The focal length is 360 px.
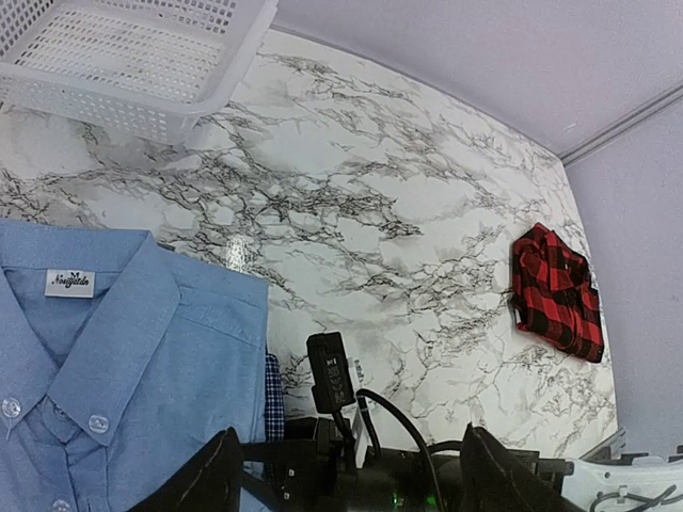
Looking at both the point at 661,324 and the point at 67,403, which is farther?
the point at 661,324

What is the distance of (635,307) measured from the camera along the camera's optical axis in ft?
2.12

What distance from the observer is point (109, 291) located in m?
0.19

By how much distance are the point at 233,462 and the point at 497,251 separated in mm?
533

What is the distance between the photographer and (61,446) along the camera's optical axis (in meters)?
0.14

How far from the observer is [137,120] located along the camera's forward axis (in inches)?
10.98

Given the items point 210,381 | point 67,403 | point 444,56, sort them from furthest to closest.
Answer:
point 444,56 > point 210,381 > point 67,403

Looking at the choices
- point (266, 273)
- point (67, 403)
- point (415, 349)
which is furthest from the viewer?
point (415, 349)

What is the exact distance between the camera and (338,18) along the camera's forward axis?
492 millimetres

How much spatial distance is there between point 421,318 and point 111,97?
39.5 cm

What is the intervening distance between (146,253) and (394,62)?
0.56 meters

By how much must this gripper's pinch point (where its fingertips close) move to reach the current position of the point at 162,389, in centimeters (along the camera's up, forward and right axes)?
(-2.5, 10.0, -11.5)

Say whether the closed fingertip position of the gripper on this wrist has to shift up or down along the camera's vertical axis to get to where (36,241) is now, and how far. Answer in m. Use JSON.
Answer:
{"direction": "up", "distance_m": 0.067}

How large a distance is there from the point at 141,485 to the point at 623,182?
3.388ft

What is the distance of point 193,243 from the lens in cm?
32.4

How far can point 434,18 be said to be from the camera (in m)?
0.49

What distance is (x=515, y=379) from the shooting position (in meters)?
0.47

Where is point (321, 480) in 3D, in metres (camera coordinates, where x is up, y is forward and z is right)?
(-0.145, 0.211, -0.018)

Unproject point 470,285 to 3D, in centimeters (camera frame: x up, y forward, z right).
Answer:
(-3.1, 48.3, 17.0)

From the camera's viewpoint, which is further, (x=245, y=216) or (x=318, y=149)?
(x=318, y=149)

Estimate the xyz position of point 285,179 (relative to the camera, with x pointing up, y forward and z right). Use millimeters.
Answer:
(94, 396, -71)

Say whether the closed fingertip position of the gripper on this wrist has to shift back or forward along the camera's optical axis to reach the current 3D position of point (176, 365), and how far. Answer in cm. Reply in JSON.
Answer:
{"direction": "forward", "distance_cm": 11.4}

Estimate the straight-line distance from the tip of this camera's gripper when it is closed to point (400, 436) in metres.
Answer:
0.30

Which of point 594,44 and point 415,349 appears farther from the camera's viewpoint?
point 594,44

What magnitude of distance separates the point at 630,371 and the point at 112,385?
3.036 ft

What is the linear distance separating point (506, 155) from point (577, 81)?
0.817 feet

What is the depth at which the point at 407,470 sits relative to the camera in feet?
0.76
